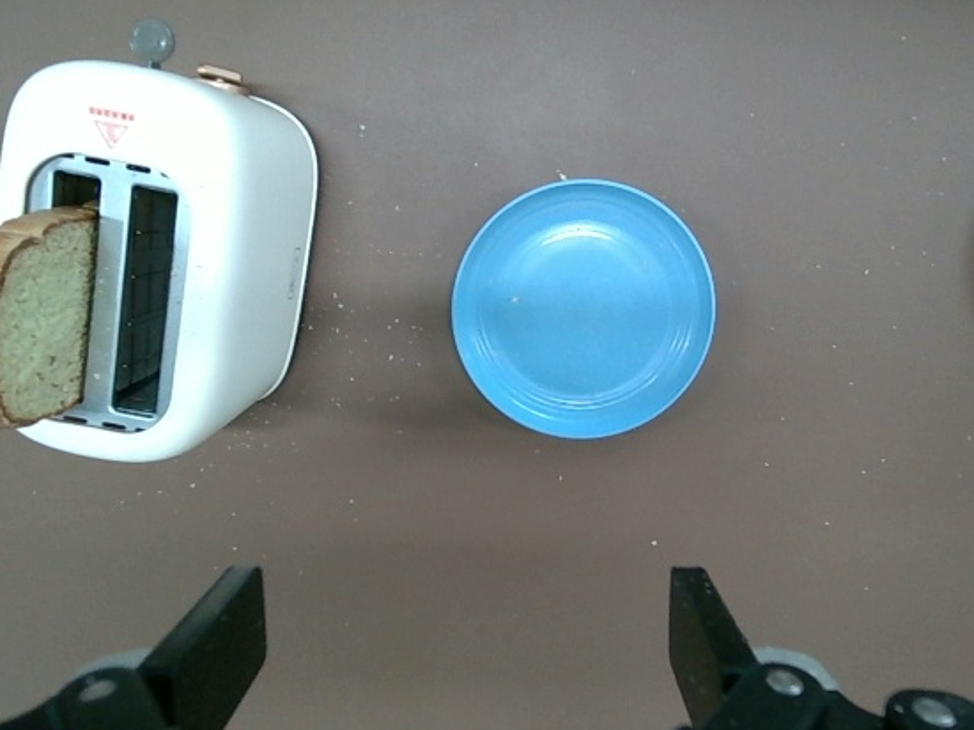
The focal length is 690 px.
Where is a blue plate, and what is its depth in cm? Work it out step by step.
Pixel: (583, 309)
Edges: (452, 309), (716, 309)
Size in the image = 716 - 452 = 264 px
Real size ≈ 19.8 cm
Distance from the camera = focal length · real size / size in the image = 690 · 19.8 / 264 = 51.8 cm
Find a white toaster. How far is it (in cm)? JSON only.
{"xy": [241, 227], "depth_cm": 38.0}
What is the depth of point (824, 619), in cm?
59.3
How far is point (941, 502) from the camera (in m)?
0.575
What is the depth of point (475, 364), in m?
0.528
